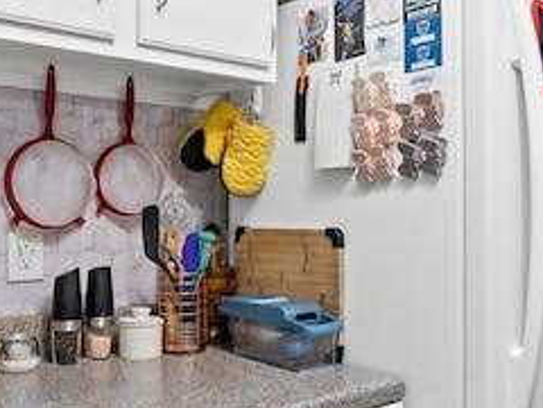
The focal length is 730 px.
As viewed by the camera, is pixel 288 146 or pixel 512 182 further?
pixel 288 146

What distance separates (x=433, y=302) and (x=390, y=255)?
0.14m

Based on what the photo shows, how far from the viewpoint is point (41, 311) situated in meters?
1.65

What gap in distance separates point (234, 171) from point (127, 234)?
304 mm

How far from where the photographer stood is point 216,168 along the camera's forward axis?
1950 mm

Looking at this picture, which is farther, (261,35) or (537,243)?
(261,35)

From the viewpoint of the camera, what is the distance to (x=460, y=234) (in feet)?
4.48

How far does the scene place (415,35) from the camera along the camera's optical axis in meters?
1.45

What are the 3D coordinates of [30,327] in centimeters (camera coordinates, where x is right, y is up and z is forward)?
(-53, -27, 159)

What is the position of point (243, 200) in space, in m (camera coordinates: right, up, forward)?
(-0.07, 0.01, 1.85)

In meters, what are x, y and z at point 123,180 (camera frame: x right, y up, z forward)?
(-0.36, 0.06, 1.78)

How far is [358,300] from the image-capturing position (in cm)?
156

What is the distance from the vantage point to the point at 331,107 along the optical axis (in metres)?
1.61

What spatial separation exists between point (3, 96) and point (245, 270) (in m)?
0.69

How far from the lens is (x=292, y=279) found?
1696mm

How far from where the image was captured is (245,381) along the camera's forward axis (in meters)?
1.41

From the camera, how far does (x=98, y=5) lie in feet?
4.59

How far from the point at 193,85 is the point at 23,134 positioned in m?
0.44

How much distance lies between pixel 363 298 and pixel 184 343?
0.43 meters

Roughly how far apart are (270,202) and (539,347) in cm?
71

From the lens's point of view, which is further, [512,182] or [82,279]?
[82,279]
